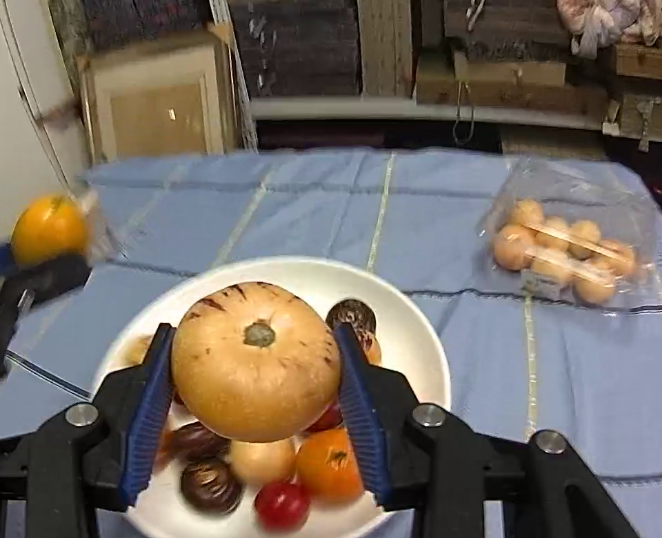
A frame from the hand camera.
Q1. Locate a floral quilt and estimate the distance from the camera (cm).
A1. I don't see any floral quilt in this image.

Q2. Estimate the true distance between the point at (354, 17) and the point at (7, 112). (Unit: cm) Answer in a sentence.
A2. A straight line from the point at (354, 17) to the point at (7, 112) would be 120.2 cm long.

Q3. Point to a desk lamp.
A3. This photo doesn't show any desk lamp.

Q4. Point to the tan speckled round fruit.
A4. (254, 368)

